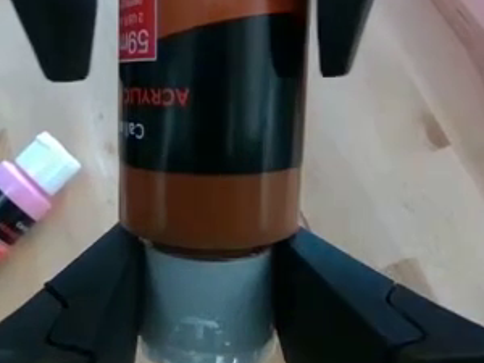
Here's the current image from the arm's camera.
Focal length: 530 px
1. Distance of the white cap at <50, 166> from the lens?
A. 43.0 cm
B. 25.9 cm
B.
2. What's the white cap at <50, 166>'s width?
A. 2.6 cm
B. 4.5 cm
A.
